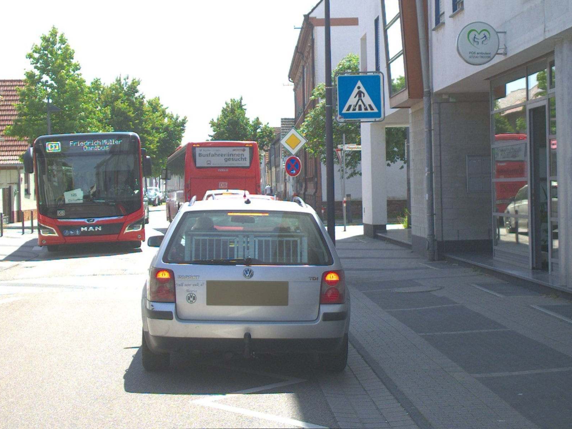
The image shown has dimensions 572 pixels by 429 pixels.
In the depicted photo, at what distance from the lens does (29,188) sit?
63384 millimetres

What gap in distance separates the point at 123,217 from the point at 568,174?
1468 centimetres

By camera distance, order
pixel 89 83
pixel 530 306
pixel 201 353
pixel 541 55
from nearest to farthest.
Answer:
pixel 201 353
pixel 530 306
pixel 541 55
pixel 89 83

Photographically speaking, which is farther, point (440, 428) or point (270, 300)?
point (270, 300)

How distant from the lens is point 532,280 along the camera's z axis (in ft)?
56.2

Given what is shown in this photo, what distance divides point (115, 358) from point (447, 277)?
30.4 ft

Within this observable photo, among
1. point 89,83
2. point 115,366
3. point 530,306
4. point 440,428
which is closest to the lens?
point 440,428

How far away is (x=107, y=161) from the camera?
96.6 ft

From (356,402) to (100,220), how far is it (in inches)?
822

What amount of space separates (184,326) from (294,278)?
36.2 inches

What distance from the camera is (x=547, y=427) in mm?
7752

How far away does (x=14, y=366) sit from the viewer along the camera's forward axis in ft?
35.1

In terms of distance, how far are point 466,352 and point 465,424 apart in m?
3.27

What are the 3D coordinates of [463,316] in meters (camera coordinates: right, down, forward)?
(2.01, 1.15, 13.92)

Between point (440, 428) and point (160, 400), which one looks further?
point (160, 400)

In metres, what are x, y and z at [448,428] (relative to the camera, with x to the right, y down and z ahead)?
(1.05, 1.38, 7.96)

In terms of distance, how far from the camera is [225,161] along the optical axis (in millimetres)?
40041

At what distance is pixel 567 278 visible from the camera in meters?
16.4

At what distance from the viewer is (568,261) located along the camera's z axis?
16.6 metres

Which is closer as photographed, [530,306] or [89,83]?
[530,306]

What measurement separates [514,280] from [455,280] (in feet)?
3.04

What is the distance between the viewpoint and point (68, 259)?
26.5 m

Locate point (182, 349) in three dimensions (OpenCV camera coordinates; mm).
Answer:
(-800, 1037, 9485)
